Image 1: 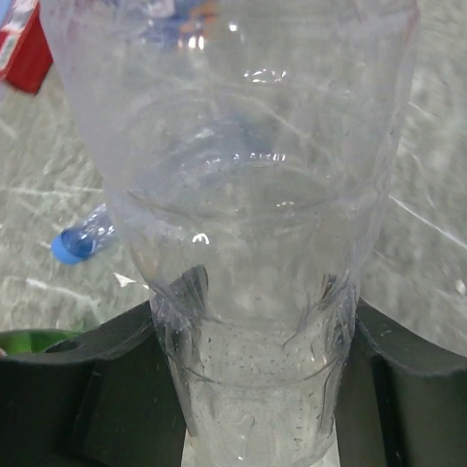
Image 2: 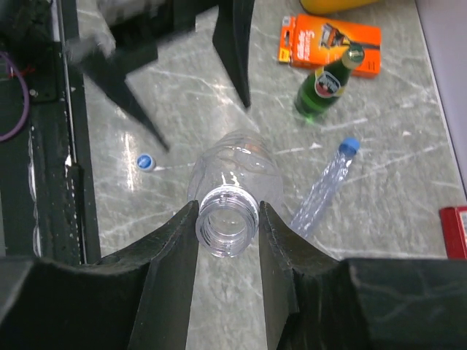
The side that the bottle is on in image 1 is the left.
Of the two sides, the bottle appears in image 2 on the right.
